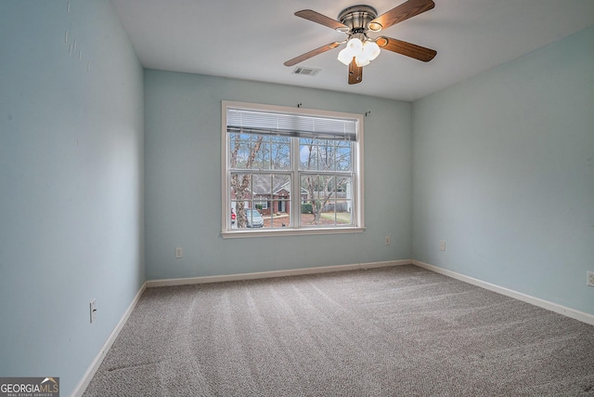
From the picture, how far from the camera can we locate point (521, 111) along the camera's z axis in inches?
111

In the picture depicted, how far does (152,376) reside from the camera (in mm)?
1638

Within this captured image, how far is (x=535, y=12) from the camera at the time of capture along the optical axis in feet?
6.98

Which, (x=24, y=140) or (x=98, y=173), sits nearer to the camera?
(x=24, y=140)

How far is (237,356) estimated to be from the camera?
1.83 meters

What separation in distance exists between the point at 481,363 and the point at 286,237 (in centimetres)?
237

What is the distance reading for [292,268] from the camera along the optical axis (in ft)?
12.0

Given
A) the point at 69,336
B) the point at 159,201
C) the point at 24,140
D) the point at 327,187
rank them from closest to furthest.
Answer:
the point at 24,140 < the point at 69,336 < the point at 159,201 < the point at 327,187

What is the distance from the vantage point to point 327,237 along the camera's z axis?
384cm

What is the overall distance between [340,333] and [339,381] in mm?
573

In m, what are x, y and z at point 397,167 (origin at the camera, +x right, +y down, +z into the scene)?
(1.53, -0.46, 4.20)

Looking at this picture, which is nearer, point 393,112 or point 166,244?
point 166,244

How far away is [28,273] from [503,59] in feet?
13.2

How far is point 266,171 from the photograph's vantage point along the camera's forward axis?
3.62m

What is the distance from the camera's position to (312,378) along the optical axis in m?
1.62

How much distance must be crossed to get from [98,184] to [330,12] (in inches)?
81.8

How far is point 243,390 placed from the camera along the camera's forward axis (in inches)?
59.8

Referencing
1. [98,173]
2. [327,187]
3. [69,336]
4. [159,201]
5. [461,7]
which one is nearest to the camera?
[69,336]

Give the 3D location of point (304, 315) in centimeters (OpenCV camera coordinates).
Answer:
(7, 104, 246)

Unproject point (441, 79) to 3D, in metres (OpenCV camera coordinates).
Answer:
(1.77, -1.46, 3.41)

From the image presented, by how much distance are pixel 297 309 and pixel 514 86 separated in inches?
124

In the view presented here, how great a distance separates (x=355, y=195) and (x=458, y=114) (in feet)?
5.41

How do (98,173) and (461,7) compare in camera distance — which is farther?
(461,7)
